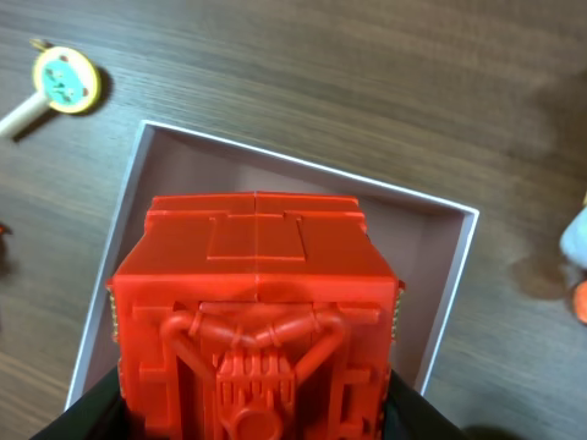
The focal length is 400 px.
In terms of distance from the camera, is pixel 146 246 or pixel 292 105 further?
pixel 292 105

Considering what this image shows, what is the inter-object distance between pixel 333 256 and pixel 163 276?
0.097ft

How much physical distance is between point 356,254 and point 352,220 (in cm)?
1.6

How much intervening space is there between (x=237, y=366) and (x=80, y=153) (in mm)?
318

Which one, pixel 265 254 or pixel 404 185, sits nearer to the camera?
pixel 265 254

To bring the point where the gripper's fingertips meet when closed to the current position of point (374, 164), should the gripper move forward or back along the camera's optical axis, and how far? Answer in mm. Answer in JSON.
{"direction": "forward", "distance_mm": 212}

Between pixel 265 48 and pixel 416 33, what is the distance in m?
0.115

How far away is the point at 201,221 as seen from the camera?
3.24 inches

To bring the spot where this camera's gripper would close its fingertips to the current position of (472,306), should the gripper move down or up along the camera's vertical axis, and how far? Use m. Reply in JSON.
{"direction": "down", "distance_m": 0.029}

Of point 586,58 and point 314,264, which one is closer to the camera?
point 314,264

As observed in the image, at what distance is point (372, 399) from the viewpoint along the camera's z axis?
7.0 cm

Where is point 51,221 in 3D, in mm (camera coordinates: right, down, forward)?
(-204, 2, 318)

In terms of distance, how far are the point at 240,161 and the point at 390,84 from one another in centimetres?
12.8

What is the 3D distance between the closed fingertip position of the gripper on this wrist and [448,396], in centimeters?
25.9

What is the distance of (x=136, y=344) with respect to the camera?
63 mm

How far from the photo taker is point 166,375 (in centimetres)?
6.3

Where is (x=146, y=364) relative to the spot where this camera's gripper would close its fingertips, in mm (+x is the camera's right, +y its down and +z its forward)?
(-16, -11, -31)

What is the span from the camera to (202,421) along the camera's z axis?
0.067m

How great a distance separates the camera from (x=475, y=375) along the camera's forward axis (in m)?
0.302

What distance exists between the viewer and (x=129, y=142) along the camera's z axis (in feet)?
1.036

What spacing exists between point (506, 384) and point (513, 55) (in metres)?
0.241

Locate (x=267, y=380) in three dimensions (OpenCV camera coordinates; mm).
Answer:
(-4, 25, 61)

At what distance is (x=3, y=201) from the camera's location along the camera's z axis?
320 millimetres

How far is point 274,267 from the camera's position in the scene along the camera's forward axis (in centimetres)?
6.6

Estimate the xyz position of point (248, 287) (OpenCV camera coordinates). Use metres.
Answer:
(-0.007, 0.011, 0.063)

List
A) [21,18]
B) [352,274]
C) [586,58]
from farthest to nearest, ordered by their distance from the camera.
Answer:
[21,18], [586,58], [352,274]

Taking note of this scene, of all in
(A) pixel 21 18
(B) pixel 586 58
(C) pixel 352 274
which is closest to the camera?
(C) pixel 352 274
